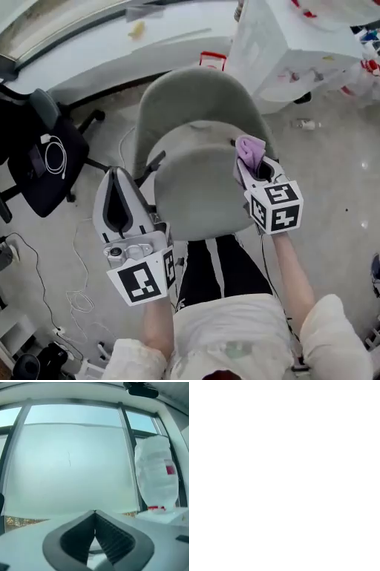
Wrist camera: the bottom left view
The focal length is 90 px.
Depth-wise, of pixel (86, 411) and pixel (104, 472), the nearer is pixel (104, 472).
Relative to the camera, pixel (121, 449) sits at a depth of 121.7 cm.
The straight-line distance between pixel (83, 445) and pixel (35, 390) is 131.5 cm.
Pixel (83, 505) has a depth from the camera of 97.4 cm.
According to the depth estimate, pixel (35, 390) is 95.2 cm from the camera.
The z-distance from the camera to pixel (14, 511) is 83.5 cm.
